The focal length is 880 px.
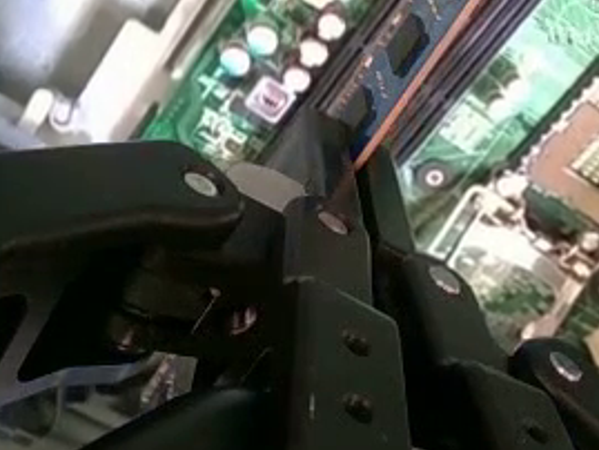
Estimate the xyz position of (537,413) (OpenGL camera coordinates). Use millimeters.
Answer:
(26, -21, -97)

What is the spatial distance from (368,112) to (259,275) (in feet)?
0.19

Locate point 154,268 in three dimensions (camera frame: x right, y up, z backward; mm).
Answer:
(-18, -5, -107)

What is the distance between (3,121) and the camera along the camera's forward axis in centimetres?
25.1

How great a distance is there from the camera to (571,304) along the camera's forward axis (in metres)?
0.29

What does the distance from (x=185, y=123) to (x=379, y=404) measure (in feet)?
0.62

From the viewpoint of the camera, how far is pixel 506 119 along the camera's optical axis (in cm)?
26.2

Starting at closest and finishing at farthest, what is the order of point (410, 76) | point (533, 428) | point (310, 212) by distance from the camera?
point (533, 428) → point (310, 212) → point (410, 76)

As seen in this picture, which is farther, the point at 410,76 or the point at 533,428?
the point at 410,76

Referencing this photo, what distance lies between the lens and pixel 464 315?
0.12 meters

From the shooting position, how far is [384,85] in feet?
0.55

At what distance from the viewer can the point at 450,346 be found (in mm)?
112

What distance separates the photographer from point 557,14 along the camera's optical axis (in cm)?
24.5

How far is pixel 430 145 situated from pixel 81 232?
18.9 cm

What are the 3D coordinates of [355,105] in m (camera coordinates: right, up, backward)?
(0.011, 0.023, -0.168)

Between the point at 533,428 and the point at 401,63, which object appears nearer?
the point at 533,428

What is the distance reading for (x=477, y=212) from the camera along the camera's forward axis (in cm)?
27.1

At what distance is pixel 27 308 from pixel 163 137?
0.570 feet

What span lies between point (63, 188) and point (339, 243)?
0.04 m

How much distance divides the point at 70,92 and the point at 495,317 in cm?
15.8

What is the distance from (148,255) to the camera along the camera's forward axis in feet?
0.34

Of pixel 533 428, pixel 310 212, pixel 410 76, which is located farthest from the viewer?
pixel 410 76
